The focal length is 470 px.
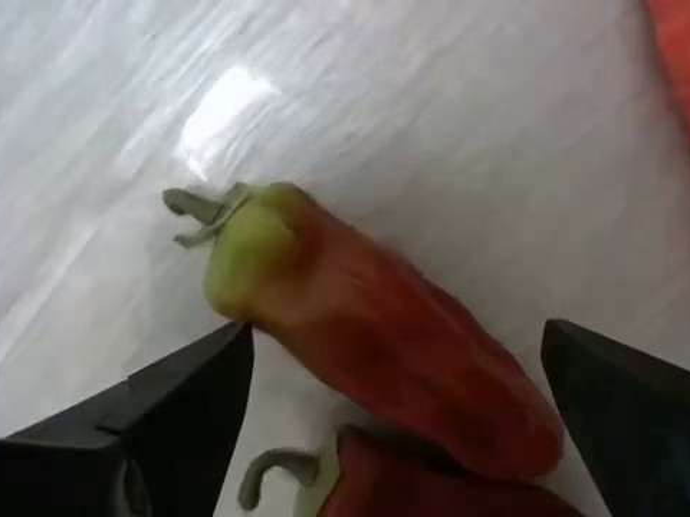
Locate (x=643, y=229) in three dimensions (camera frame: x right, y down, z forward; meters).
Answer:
(0.096, -0.009, 0.147)

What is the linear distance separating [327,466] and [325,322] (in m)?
0.05

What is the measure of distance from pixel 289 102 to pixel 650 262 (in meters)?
0.12

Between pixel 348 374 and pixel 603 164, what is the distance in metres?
0.10

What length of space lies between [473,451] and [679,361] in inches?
3.59

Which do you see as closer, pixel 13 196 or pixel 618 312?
pixel 13 196

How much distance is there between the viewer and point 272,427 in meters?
0.15

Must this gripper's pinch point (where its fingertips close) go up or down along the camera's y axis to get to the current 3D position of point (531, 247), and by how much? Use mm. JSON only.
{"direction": "up", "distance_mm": 23}

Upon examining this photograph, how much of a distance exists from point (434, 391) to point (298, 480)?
59mm

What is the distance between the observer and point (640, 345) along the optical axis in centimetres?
15.5

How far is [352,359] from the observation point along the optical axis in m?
0.11

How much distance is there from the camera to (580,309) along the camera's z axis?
0.15 metres

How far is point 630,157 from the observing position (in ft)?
0.47

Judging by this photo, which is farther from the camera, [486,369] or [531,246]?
[531,246]

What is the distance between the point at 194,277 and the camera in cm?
13.8

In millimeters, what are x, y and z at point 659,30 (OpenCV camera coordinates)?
(90, -65, 130)

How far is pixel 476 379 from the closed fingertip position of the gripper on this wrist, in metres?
0.03

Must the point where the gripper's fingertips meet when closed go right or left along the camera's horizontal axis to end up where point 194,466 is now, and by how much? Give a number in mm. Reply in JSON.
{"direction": "left", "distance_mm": 38}

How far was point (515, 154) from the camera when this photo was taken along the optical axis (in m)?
0.14

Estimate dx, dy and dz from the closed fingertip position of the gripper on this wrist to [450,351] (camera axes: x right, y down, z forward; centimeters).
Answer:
(1.4, 0.3, 0.7)

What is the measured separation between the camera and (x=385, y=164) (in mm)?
137

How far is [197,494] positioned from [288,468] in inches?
2.74

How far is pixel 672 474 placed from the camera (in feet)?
0.22

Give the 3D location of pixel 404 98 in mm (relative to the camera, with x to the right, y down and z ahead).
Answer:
(17, -46, 133)
